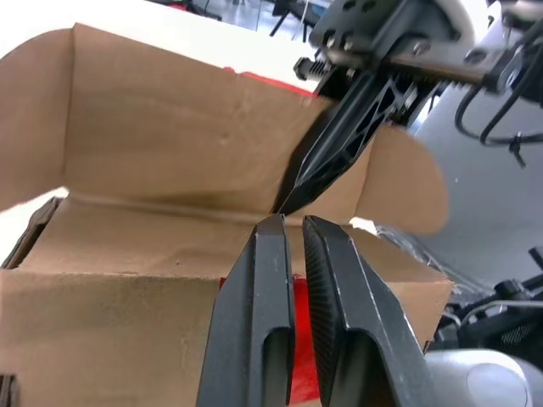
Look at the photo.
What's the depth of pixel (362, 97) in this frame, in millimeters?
144

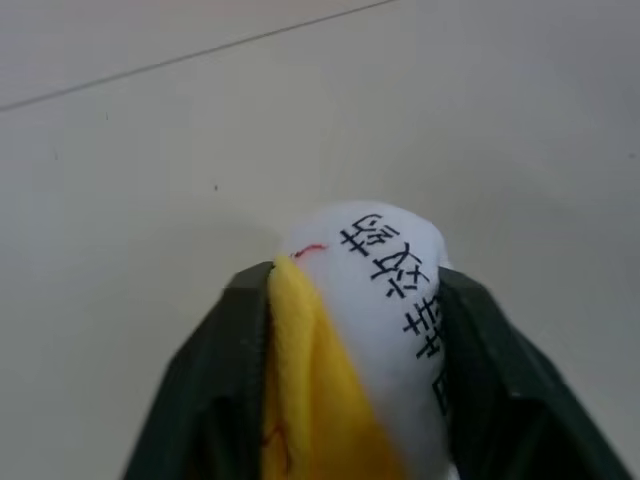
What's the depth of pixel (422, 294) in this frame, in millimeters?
80

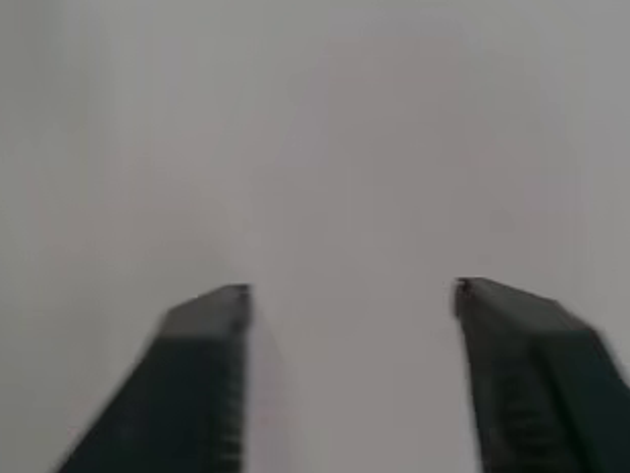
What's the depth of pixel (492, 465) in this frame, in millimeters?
82

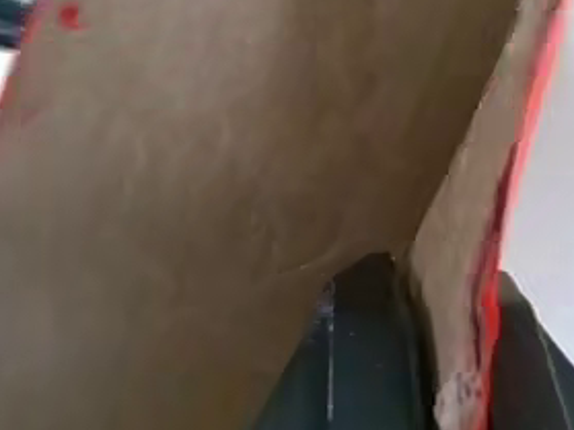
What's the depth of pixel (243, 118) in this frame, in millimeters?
104

